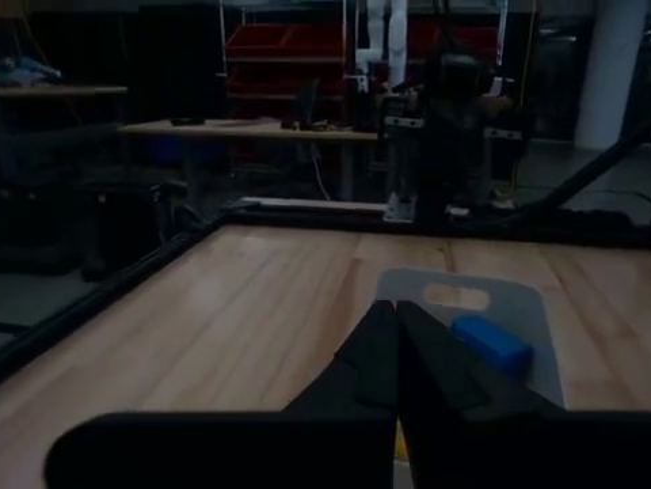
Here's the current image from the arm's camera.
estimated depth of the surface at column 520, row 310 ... 0.359 metres.
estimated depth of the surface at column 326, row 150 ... 3.371 metres.
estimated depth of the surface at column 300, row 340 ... 0.442 metres.
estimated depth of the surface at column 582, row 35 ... 4.436 metres.
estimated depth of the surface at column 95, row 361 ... 0.416 metres.
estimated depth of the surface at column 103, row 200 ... 2.410 metres.
